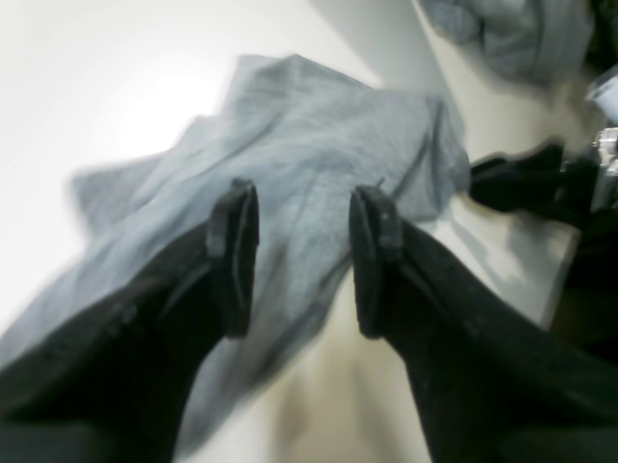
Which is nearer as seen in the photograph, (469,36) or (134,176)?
(134,176)

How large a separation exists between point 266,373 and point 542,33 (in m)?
0.494

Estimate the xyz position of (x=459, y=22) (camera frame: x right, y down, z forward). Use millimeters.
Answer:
(192, -267, 446)

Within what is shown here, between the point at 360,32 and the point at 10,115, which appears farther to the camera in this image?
the point at 360,32

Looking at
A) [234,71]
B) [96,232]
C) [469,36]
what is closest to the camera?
[96,232]

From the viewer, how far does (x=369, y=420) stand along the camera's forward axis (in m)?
0.225

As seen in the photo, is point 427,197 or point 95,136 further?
point 427,197

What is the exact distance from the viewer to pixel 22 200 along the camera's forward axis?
0.672ft

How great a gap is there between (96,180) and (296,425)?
0.198 metres

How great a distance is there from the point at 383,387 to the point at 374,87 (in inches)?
11.11

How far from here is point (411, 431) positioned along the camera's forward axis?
0.232m

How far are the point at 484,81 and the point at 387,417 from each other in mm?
406

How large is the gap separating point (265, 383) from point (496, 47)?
1.595ft

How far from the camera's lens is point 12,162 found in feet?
0.690

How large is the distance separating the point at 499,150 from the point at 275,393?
1.143 ft

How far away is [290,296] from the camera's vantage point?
236mm

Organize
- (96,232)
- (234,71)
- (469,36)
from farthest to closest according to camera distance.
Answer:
(469,36)
(234,71)
(96,232)

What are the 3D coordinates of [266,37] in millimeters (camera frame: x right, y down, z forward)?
(-40, -183, 332)

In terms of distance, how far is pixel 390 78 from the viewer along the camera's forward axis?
0.374 m

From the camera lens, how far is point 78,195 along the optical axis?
0.217m

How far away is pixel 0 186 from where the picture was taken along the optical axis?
20.4 centimetres

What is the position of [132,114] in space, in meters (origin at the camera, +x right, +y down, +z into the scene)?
(-0.126, -0.084, 0.250)

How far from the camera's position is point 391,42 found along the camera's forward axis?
1.311 ft
